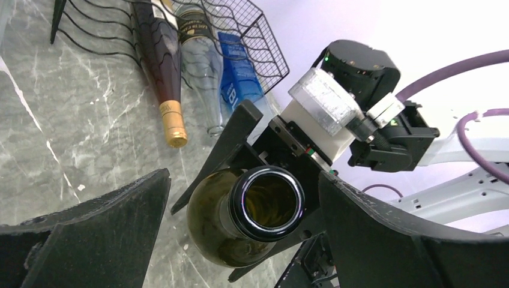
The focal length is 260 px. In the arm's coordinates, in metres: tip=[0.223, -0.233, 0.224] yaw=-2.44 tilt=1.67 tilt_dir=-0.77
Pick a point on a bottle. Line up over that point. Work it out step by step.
Bottle: pixel (253, 201)
Where the gripper would land: (102, 276)
Error right in the picture ≈ -0.013 m, after correcting for the viewing angle (in raw pixels, the point is right of the landing spot)
Error up in the picture ≈ -0.035 m, after correcting for the viewing angle (in raw pixels, the point is above the landing spot)
Picture right, in the arm's axes = (cos(yaw), sin(yaw)) = (cos(-2.44), sin(-2.44)) = (-0.764, -0.645)
Picture up, in the arm's axes = (-sin(yaw), cos(yaw)) = (0.645, -0.764)
Move = error right × picture right + error up × picture up = -0.013 × (-0.764, -0.645) + (-0.035) × (0.645, -0.764) = (-0.013, 0.035) m
Target = tip + move = (0.223, -0.233) + (-0.013, 0.035) = (0.210, -0.198) m
Length of the move = √((-0.013)² + 0.035²) = 0.037 m
Already lined up (within 0.02 m)? 0.037 ≥ 0.02, so no
